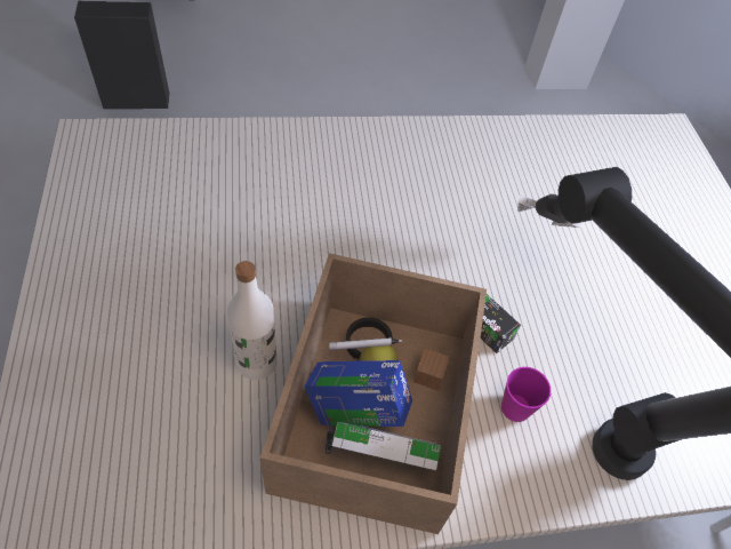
Which is nearer to us in this shot, the bottle at (251, 326) or the surface at (508, 286)? -> The bottle at (251, 326).
Give an estimate of the distance between the marker at (362, 343) and the bottle at (251, 326). A rough figure will do. -> 21 cm.
Now find how far the box at (360, 392) is from the surface at (274, 483). A rough figure will do. -> 20 cm.
